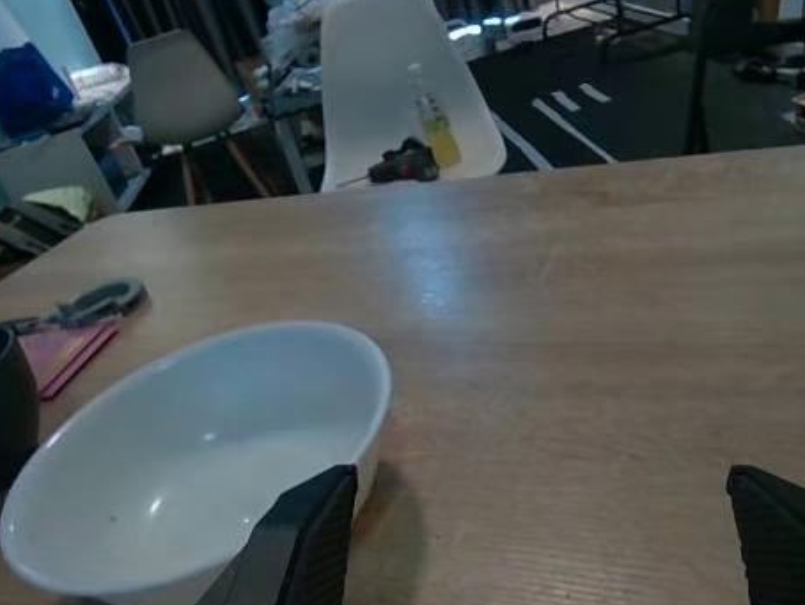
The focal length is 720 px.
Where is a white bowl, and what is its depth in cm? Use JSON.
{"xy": [132, 510], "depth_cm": 31.1}
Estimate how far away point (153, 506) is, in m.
0.317
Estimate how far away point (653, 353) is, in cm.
36.0
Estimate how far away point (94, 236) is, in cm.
74.9
